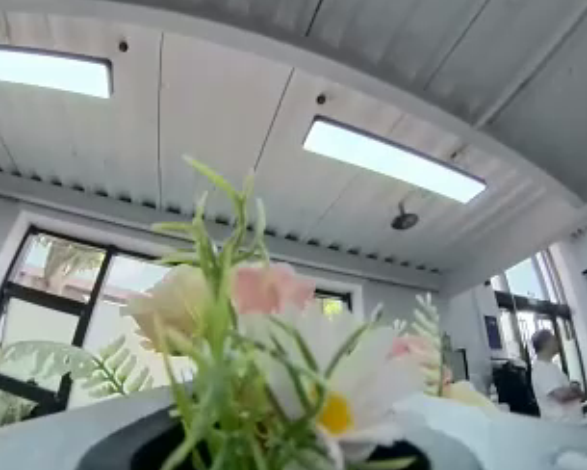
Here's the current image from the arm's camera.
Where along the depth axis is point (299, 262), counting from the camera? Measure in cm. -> I'd estimate 294.9 cm.
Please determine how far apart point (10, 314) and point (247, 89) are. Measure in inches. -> My estimate is 114.3 in.
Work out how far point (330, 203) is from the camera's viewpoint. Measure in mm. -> 2485 mm or so.
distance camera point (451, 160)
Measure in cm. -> About 199.9 cm from the camera.
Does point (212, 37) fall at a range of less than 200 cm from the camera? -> yep
